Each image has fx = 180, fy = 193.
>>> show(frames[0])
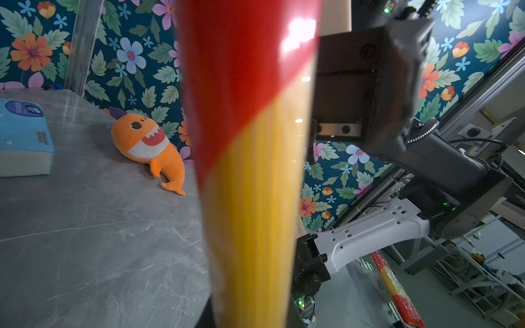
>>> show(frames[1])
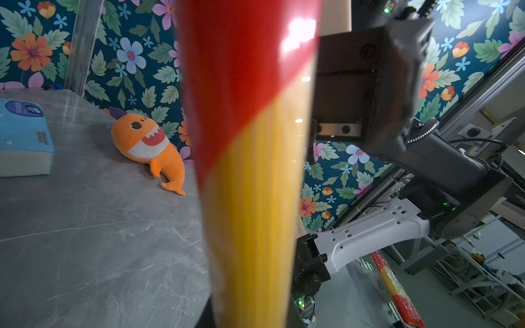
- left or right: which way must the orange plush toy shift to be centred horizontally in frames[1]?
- Right
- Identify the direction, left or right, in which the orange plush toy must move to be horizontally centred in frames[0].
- Right
